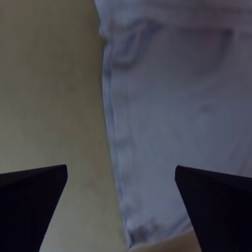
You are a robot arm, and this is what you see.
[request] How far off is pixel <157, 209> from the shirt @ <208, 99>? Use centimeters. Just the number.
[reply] 16.2
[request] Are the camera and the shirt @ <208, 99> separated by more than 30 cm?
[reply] no
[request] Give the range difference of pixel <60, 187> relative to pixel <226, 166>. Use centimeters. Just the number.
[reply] -13.7
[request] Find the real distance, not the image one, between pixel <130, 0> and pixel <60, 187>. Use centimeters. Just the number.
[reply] 24.4
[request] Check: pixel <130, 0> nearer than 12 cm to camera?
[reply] no
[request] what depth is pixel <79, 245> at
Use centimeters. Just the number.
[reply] 20.9
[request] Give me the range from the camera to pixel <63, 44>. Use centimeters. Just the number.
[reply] 21.1
